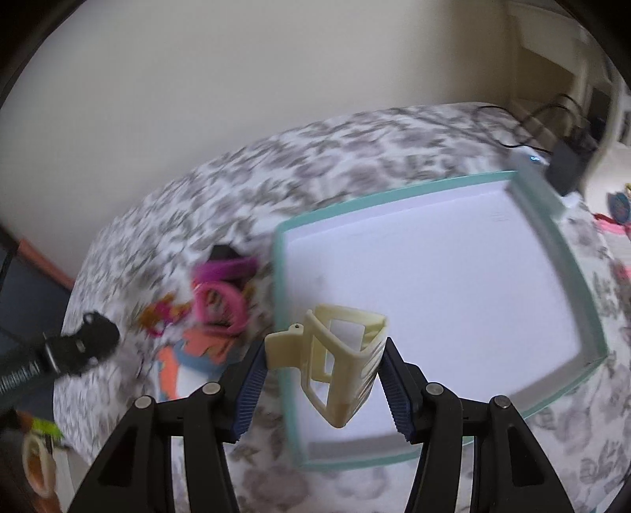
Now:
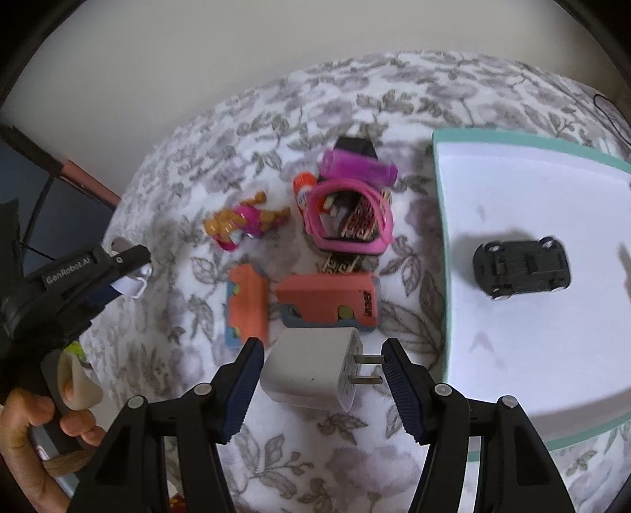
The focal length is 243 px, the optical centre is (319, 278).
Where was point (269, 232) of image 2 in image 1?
[181, 320]
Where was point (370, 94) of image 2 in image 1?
[251, 187]
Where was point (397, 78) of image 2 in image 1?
[274, 164]
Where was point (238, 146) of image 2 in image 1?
[158, 246]
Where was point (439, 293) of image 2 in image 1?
hidden
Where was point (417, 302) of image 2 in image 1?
hidden
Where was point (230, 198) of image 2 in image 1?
[154, 295]
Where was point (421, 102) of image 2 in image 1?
[287, 187]
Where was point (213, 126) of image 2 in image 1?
[142, 220]
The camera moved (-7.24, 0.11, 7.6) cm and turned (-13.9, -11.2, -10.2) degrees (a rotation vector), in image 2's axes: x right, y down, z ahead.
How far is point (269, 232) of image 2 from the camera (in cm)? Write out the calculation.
Same point in image 1: (181, 320)
Lens distortion: too large to triangulate
Depth ~ 22.6 cm
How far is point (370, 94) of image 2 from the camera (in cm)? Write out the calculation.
Same point in image 1: (251, 187)
Lens distortion: too large to triangulate
Depth ~ 24.1 cm
